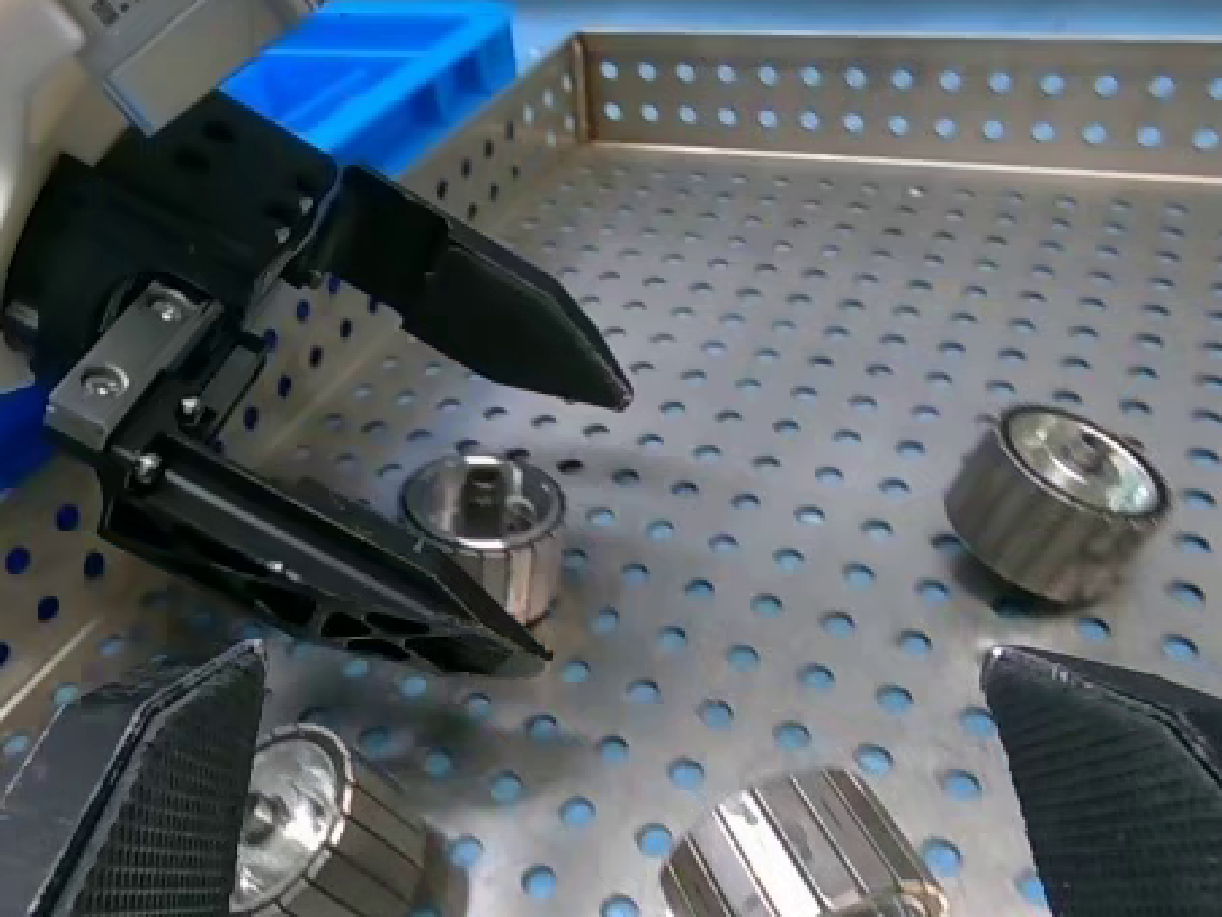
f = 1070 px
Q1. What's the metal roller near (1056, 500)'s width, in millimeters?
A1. Around 34 millimeters across.

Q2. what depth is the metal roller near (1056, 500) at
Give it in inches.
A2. Its depth is about 7.7 inches.

